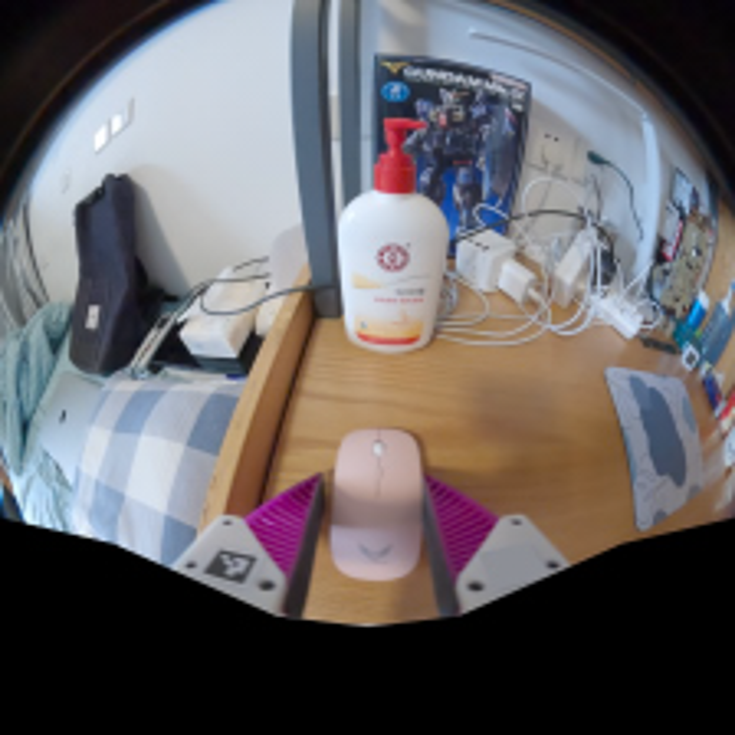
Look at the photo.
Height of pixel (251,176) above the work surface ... 13 cm
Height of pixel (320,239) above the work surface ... 10 cm
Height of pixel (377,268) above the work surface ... 10 cm
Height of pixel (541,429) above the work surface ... 0 cm
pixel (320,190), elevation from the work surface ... 15 cm
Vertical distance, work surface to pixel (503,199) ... 11 cm
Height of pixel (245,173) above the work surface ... 13 cm
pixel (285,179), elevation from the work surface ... 11 cm
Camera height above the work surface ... 22 cm
